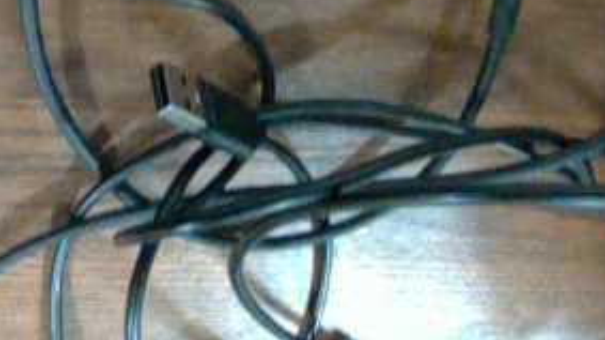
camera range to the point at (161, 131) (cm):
17.5
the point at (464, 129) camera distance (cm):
20.4
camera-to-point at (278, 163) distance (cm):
19.1
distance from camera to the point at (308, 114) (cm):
18.5
